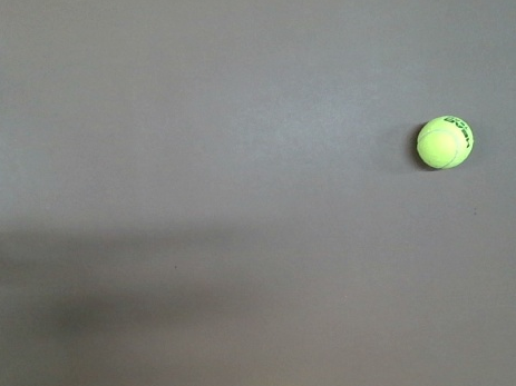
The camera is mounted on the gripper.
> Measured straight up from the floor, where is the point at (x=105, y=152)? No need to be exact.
about 0 centimeters
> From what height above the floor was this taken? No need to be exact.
about 60 centimeters
